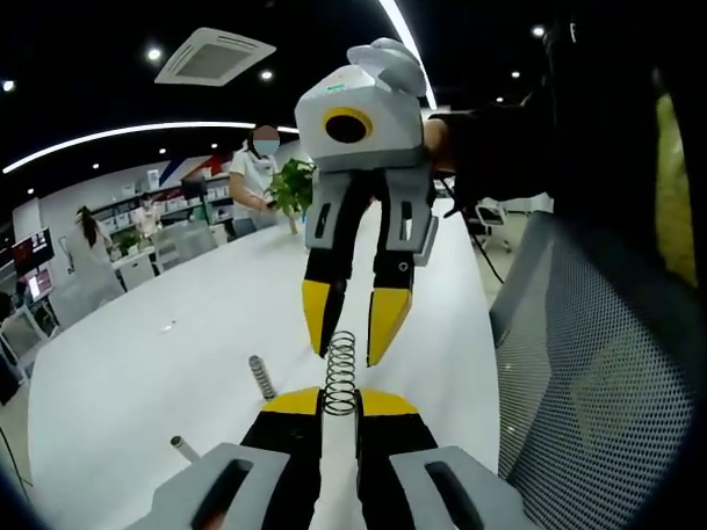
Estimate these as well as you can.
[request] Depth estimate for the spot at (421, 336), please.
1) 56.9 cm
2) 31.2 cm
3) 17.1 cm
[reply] 2)
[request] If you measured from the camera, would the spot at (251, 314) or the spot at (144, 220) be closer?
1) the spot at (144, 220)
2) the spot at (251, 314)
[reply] 2)
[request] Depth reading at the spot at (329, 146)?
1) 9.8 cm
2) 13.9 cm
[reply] 2)
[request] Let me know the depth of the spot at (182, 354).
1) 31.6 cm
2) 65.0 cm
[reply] 1)
